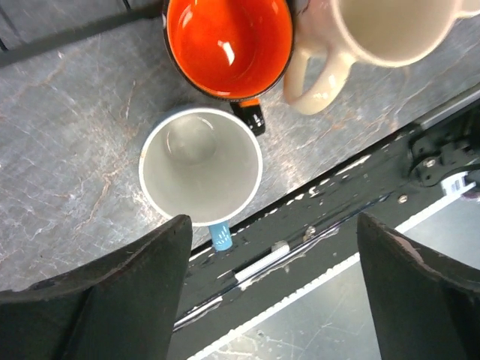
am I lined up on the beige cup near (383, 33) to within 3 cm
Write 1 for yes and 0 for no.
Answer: 0
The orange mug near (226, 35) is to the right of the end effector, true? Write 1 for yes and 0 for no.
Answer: 0
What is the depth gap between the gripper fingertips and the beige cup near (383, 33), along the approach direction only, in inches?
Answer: 5.6 in
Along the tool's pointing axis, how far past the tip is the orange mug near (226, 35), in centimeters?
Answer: 19.8 cm
